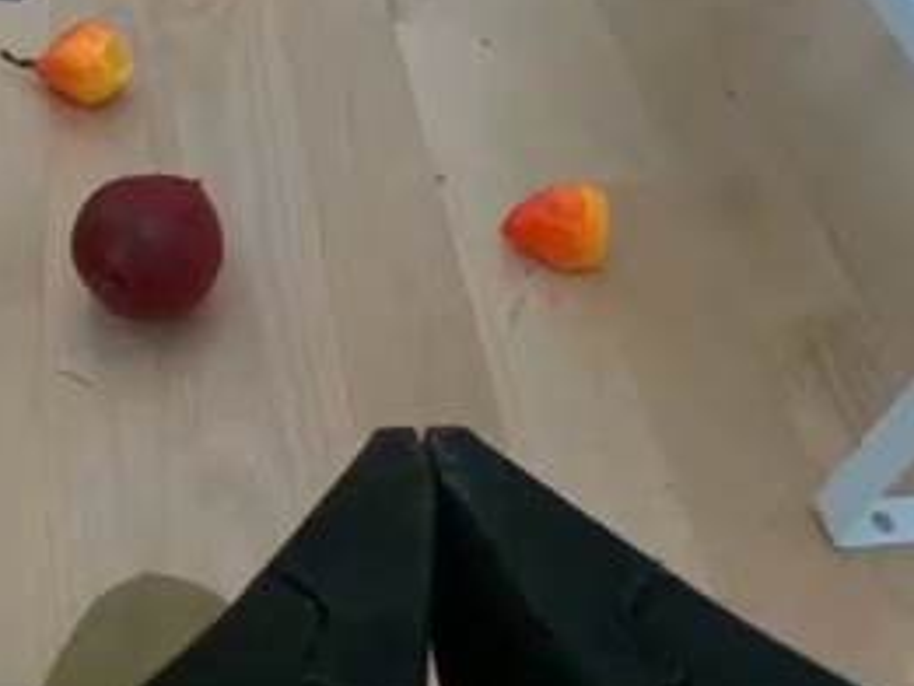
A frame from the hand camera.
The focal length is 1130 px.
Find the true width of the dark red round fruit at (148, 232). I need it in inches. 1.8 in, roughly.
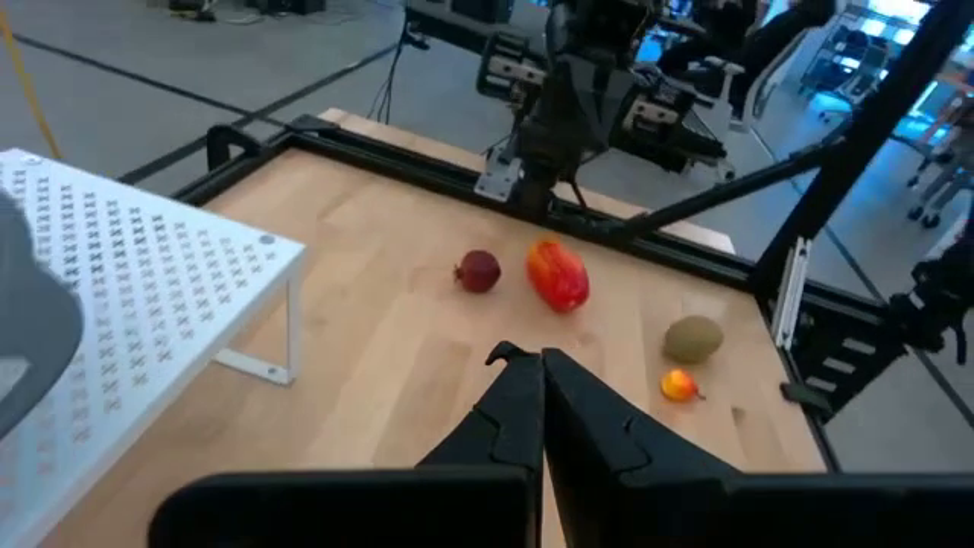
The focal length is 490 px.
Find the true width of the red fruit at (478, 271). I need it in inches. 1.9 in, roughly.
